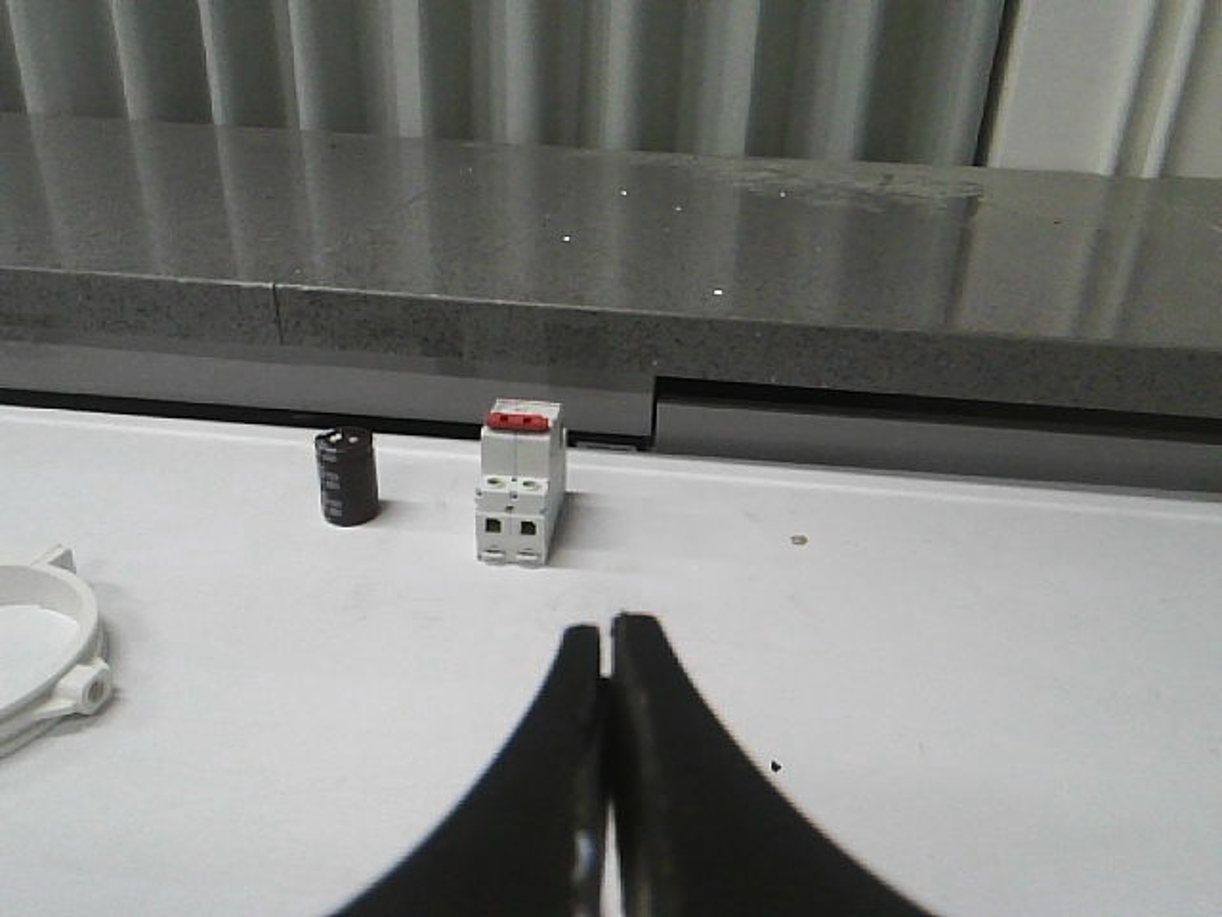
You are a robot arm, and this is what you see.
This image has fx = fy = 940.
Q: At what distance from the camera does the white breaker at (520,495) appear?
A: 46.0 cm.
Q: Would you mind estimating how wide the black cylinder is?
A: 2.8 cm.
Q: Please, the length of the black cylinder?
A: 5.3 cm.
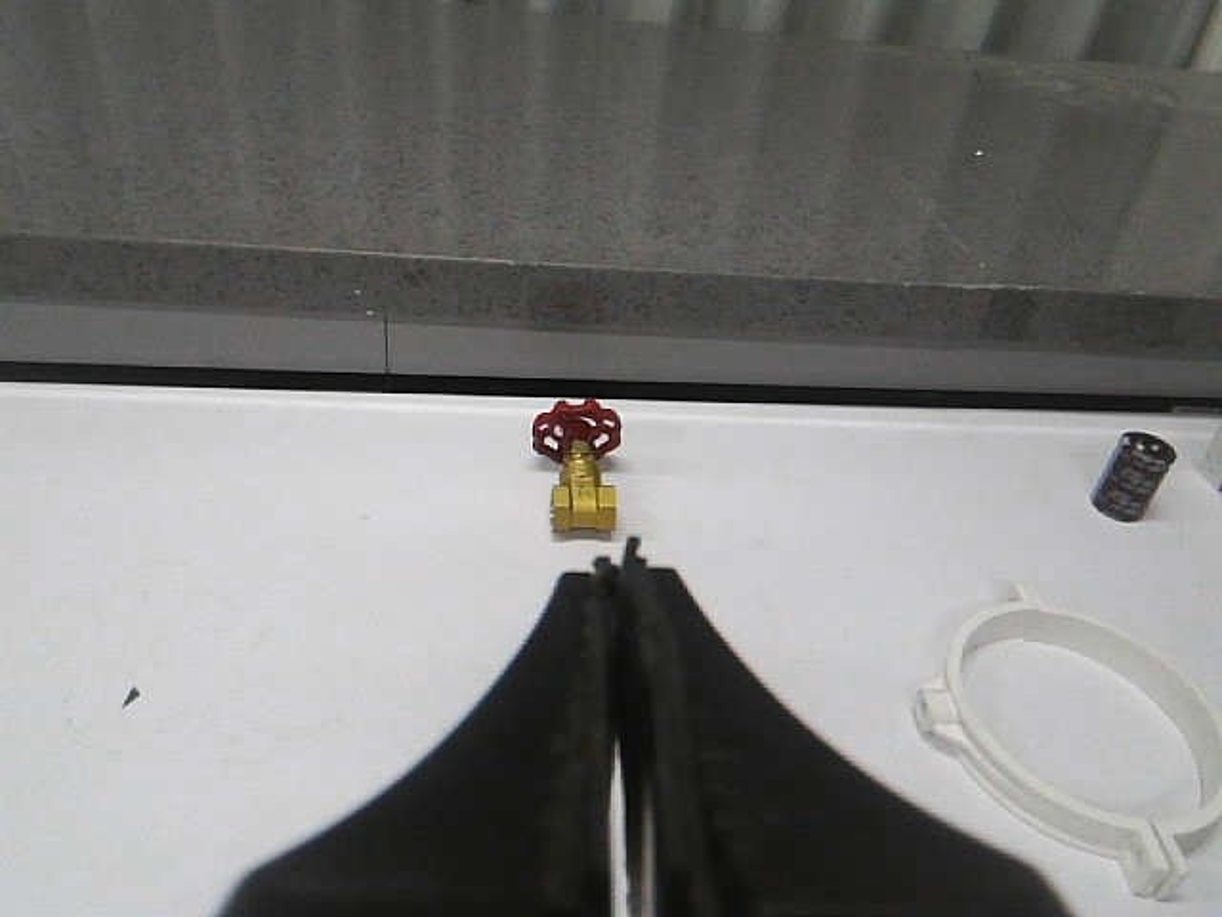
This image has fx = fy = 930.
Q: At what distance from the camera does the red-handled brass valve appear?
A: 53.1 cm.
